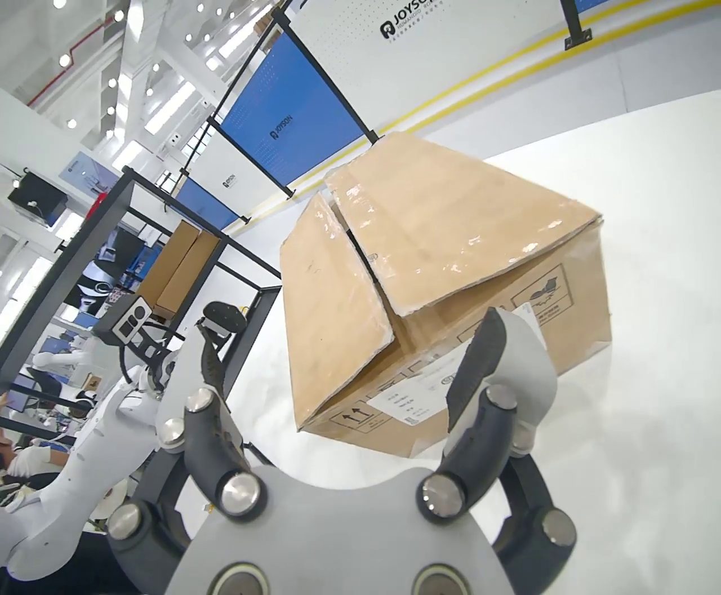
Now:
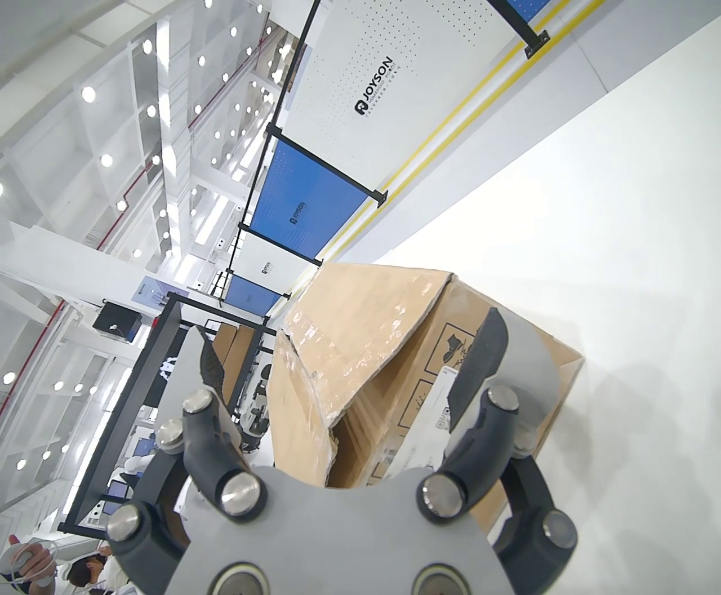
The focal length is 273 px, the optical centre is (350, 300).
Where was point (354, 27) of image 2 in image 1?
out of view
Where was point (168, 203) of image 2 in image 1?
[122, 73]
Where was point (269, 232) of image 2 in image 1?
[242, 139]
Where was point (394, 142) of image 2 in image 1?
[407, 84]
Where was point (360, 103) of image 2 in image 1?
[388, 25]
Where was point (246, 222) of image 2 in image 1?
[218, 119]
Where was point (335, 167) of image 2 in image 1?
[335, 90]
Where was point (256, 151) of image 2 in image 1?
[241, 42]
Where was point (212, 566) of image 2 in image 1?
on the gripper
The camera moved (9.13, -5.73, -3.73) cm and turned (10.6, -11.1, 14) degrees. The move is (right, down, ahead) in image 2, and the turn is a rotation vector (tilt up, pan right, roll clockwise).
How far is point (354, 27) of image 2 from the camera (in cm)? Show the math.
Same point in image 1: out of view, so can't triangulate
Estimated depth ≈ 148.0 cm
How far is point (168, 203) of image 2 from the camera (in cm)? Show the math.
Same point in image 1: (122, 73)
Lens distortion: too large to triangulate
Estimated depth ≈ 549.5 cm
